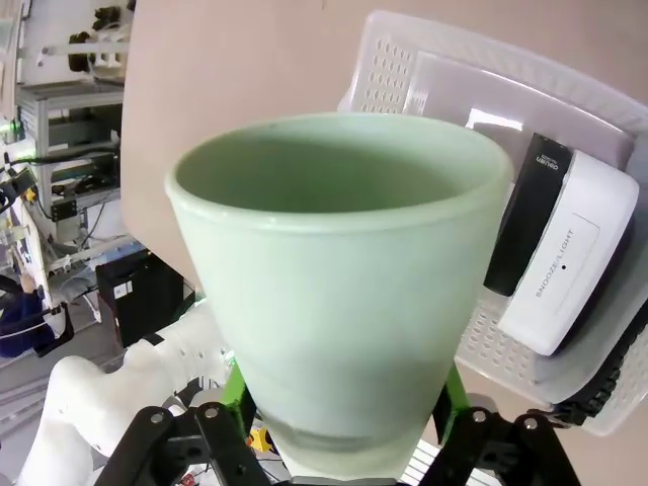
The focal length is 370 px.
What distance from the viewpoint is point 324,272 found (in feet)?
0.206

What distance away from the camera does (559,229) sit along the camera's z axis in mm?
187

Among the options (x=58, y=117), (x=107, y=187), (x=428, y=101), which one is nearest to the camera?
(x=428, y=101)

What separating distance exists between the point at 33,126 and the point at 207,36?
167.4cm

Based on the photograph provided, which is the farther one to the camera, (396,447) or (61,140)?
(61,140)

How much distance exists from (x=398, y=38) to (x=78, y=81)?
2.713 meters

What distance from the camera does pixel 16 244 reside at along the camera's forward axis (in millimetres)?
1830

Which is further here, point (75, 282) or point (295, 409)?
point (75, 282)

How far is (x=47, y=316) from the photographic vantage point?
2043 mm

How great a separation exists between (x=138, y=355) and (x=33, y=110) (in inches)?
64.07

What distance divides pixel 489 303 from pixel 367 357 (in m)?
0.255

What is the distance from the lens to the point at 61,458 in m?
0.403

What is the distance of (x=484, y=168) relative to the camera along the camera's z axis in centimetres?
9.1

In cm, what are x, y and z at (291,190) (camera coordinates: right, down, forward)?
(-1.2, -2.2, 12.9)

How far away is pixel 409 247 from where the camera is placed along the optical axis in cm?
6.1

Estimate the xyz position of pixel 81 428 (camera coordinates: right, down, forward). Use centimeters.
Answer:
(-37.0, 27.0, 42.2)

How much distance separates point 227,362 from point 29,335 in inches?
93.27

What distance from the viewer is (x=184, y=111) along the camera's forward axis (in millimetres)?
442

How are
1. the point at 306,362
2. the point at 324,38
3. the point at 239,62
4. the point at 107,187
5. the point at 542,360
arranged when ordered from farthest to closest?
the point at 107,187 → the point at 239,62 → the point at 324,38 → the point at 542,360 → the point at 306,362

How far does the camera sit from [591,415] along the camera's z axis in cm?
17.3

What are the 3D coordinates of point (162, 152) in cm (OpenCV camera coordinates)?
(-24.2, -14.7, 49.4)

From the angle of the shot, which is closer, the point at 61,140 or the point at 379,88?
the point at 379,88
